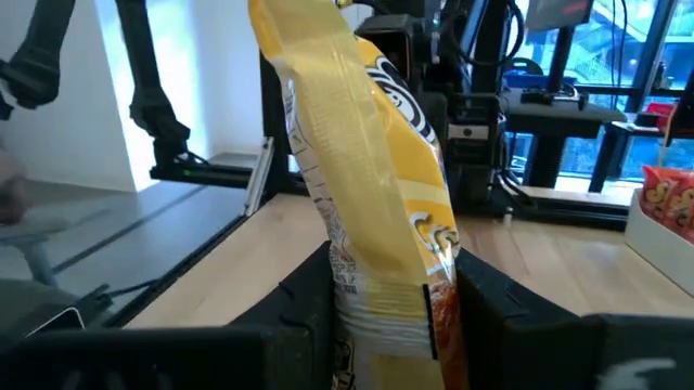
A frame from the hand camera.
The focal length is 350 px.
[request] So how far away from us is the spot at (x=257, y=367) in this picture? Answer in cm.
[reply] 3.9
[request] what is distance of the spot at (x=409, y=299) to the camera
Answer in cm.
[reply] 7.3
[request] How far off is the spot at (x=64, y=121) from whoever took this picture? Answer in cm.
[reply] 284.1
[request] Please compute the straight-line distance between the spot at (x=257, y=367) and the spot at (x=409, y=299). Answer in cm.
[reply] 4.1
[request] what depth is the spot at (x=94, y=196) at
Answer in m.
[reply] 2.893
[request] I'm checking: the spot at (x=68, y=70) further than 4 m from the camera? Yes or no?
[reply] no
